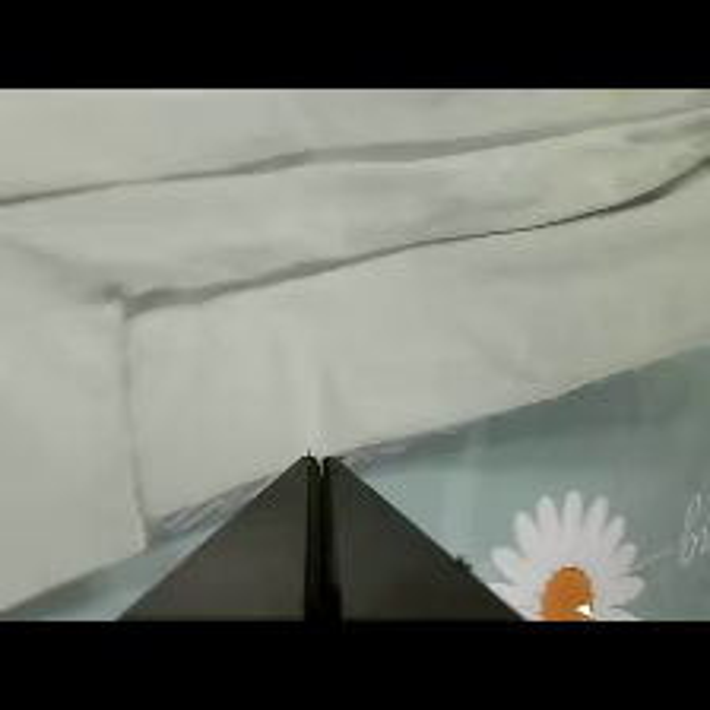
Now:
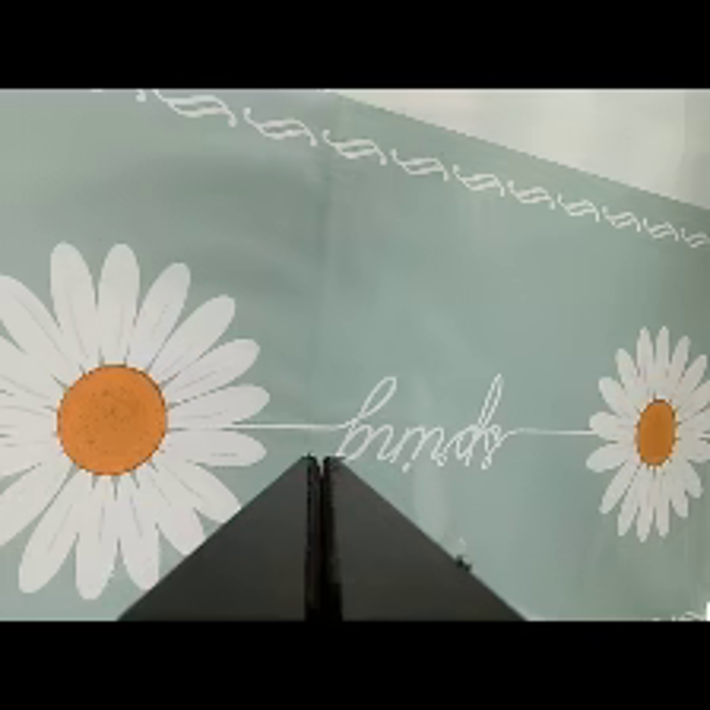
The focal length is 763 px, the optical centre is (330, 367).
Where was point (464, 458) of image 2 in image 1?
out of view
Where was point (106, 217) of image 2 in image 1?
out of view
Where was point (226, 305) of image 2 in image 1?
out of view
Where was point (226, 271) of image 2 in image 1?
out of view
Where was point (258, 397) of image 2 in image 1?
out of view
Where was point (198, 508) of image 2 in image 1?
out of view
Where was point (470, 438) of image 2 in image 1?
out of view
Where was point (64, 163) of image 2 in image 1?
out of view
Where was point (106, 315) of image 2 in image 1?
out of view
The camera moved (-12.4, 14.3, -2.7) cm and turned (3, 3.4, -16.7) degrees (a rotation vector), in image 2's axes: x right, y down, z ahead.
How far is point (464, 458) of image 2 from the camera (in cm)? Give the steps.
Match in image 1: out of view, so can't triangulate
Depth ≈ 35.5 cm
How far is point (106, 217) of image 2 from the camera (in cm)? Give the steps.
Match in image 1: out of view, so can't triangulate
Depth ≈ 26.0 cm
